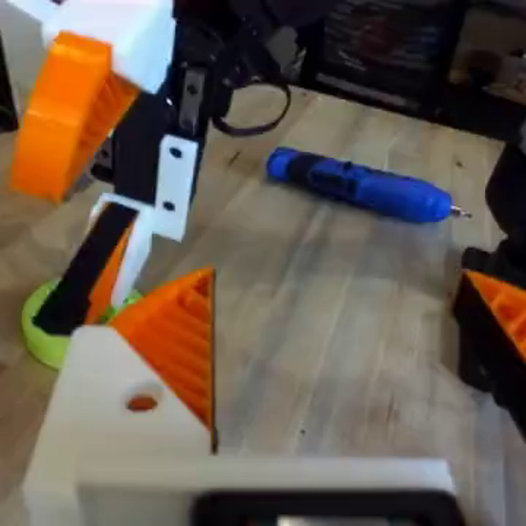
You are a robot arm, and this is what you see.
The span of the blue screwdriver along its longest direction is 25 cm.
